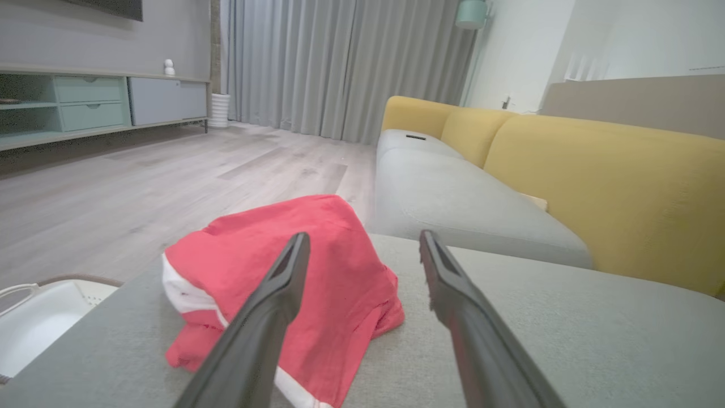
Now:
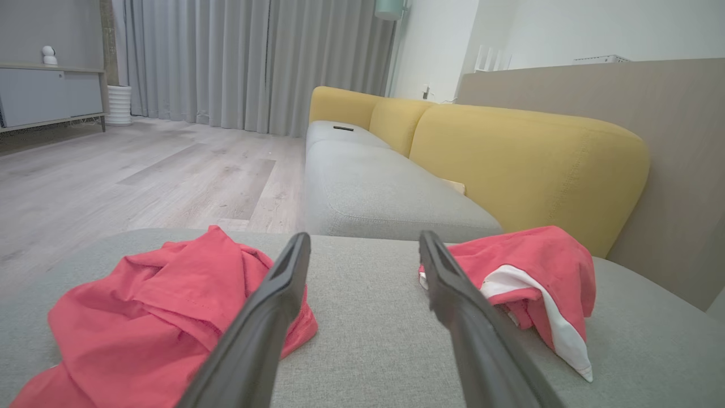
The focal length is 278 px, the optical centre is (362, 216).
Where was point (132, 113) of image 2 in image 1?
[229, 118]
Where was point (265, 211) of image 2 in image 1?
hidden
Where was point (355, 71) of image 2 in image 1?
[430, 81]
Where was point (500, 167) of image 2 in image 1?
[591, 184]
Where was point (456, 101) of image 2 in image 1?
[541, 111]
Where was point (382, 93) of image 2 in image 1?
[456, 102]
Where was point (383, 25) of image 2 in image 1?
[463, 34]
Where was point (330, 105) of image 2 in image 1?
[403, 114]
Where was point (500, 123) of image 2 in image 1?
[593, 137]
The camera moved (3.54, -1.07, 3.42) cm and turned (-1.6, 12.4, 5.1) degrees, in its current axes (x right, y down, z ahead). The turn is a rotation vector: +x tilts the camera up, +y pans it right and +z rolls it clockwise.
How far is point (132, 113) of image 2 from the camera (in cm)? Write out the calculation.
Same point in image 1: (229, 118)
Lens distortion: too large to triangulate
Depth by eye ≈ 319.1 cm
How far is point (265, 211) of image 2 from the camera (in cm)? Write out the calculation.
Same point in image 1: hidden, so can't triangulate
Depth by eye ≈ 139.9 cm
